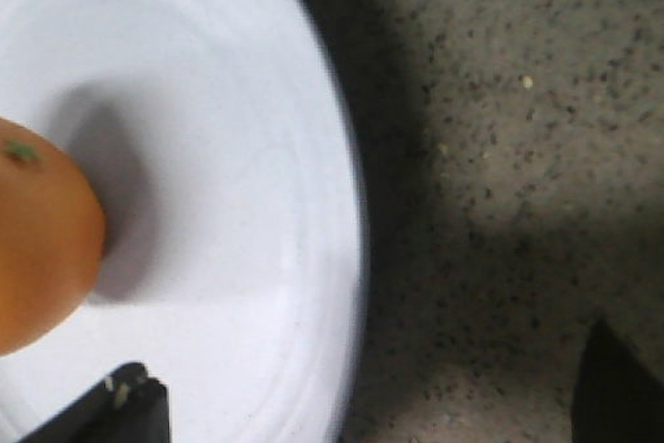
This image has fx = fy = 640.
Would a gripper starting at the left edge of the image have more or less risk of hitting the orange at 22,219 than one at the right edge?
More
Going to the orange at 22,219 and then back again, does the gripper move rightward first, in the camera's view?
No
